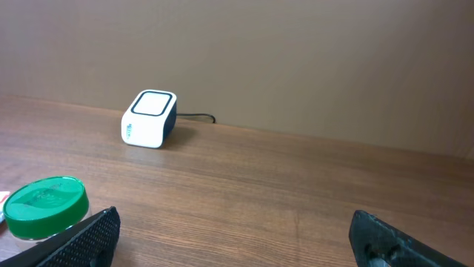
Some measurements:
Query: Quick one: depth of the jar at pixel <47, 207>? (Unit: centimeters)
Result: 22.2 cm.
Query: right of the claw: the jar at pixel <47, 207>?
Result: No.
